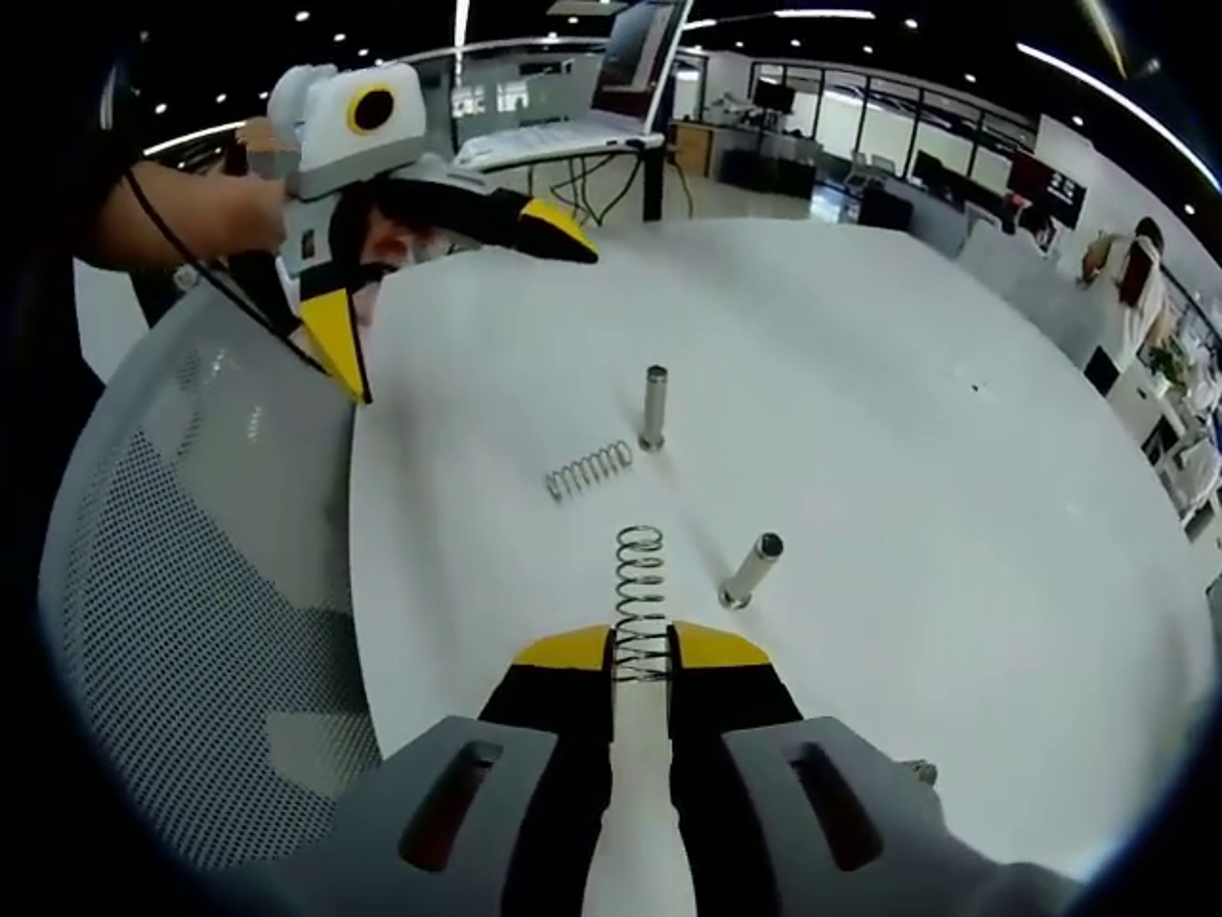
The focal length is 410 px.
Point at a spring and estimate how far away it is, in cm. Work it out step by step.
Location: (613, 459)
Endpoints: (549, 489), (630, 450)
Size in pixels = √((630 - 549)² + (489 - 450)²) = 90 px
Actual size ≈ 5.6 cm
Depth = focal length · actual size / size in pixels = 410 · 5.6 / 90 = 25.5 cm
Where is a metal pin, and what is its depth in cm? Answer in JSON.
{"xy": [736, 591], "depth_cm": 18.1}
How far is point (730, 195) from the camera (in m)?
3.564
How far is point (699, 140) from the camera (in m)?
3.543
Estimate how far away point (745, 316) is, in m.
0.377
